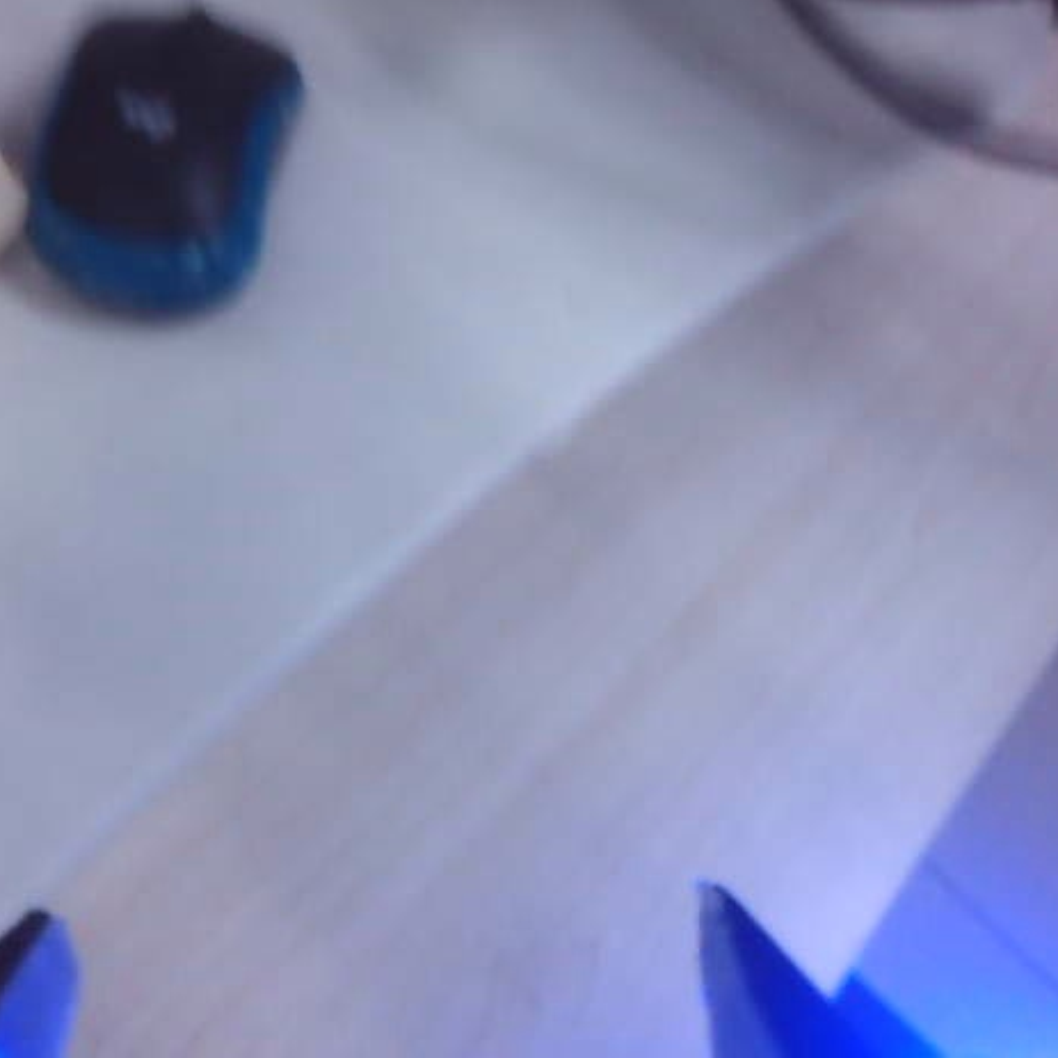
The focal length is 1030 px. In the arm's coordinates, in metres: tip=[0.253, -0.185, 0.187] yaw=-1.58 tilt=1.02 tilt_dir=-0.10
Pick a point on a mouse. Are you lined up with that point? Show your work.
Mouse: at (174, 108)
Going straight down, the gripper lands at: (322, 1029)
Error right in the picture ≈ -0.053 m
Error up in the picture ≈ 0.184 m
Picture right, in the arm's axes = (cos(yaw), sin(yaw)) = (cos(-1.58), sin(-1.58)) = (-0.009, -1.000)
Picture up, in the arm's axes = (-sin(yaw), cos(yaw)) = (1.000, -0.009)
Move = error right × picture right + error up × picture up = -0.053 × (-0.009, -1.000) + 0.184 × (1.000, -0.009) = (0.184, 0.051) m
Goal = tip + move = (0.253, -0.185) + (0.184, 0.051) = (0.437, -0.134) m
Distance to move = √(0.184² + 0.051²) = 0.191 m
Lined up (within 0.02 m)? 0.191 ≥ 0.02, so no
